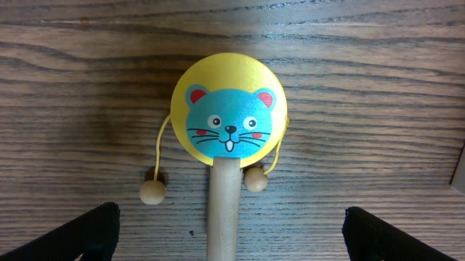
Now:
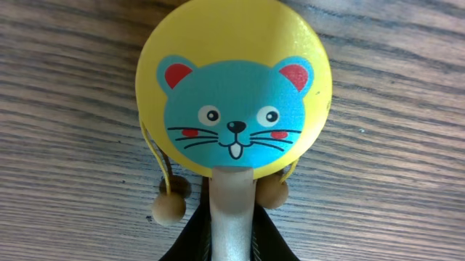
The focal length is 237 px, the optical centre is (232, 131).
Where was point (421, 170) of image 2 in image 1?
[376, 160]
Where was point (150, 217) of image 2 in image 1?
[191, 232]
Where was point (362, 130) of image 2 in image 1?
[327, 138]
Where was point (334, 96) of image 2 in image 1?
[302, 119]
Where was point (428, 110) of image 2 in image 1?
[363, 119]
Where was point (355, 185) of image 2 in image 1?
[335, 180]
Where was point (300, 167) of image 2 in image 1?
[293, 171]
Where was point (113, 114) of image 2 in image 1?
[167, 153]
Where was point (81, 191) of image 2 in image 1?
[141, 216]
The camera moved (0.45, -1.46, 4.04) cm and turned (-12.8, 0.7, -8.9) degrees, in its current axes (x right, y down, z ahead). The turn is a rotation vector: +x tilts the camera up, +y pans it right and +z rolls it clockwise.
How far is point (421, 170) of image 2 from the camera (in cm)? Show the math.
Match in image 1: (376, 160)
Lens distortion: small
Without the rotation = (376, 160) rotated by (12.8, -0.7, 8.9) degrees = (368, 128)
Shift in x = 368 - 421 = -53 px
Pixels from centre = 368 - 232 = 136 px
Depth = (focal length · move right - pixels from centre · move ahead) / shift = (237 · 0.45 - 136 · 4.04) / (-53) = (106.65 - 549.44) / (-53) = -442.79 / (-53) = 8.4 cm
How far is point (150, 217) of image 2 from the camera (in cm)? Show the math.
Match in image 1: (191, 232)
Lens distortion: small
Without the rotation = (191, 232) rotated by (12.8, -0.7, 8.9) degrees = (180, 167)
Shift in y = 167 - 217 = -50 px
Pixels from centre = 167 - 131 = 36 px
Depth = (focal length · move down - pixels from centre · move ahead) / shift = (237 · (-1.46) - 36 · 4.04) / (-50) = (-346.02 - 145.44) / (-50) = -491.46 / (-50) = 9.8 cm
